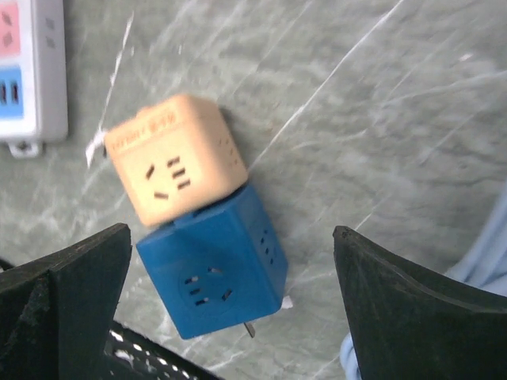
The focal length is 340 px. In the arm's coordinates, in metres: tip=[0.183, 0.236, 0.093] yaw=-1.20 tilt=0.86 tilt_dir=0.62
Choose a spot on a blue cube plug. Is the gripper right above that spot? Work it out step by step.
Blue cube plug: pixel (213, 255)
Spot straight below the gripper: (244, 224)
Error right in the image ~ -0.015 m
Error up in the image ~ -0.016 m
Image right, in the arm's axes = (cos(yaw), sin(yaw)) = (cos(-1.20), sin(-1.20)) = (0.362, -0.932)
Image up, in the arm's axes = (-sin(yaw), cos(yaw)) = (0.932, 0.362)
Move = error right * image right + error up * image up = -0.015 * (0.362, -0.932) + (-0.016) * (0.932, 0.362) = (-0.020, 0.008) m
Goal = tip + move = (0.183, 0.236) + (-0.020, 0.008) = (0.163, 0.244) m
Length of the move = sqrt((-0.020)**2 + 0.008**2) = 0.022 m
Lined up (within 0.02 m)? 0.022 >= 0.02, so no
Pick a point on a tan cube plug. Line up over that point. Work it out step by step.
Tan cube plug: pixel (175, 157)
Spot straight below the gripper: (244, 224)
Error right in the image ~ -0.034 m
Error up in the image ~ 0.033 m
Image right, in the arm's axes = (cos(yaw), sin(yaw)) = (cos(-1.20), sin(-1.20)) = (0.362, -0.932)
Image up, in the arm's axes = (-sin(yaw), cos(yaw)) = (0.932, 0.362)
Move = error right * image right + error up * image up = -0.034 * (0.362, -0.932) + 0.033 * (0.932, 0.362) = (0.018, 0.044) m
Goal = tip + move = (0.183, 0.236) + (0.018, 0.044) = (0.201, 0.280) m
Length of the move = sqrt(0.018**2 + 0.044**2) = 0.048 m
Lined up before the move (within 0.02 m)? 0.048 >= 0.02, so no
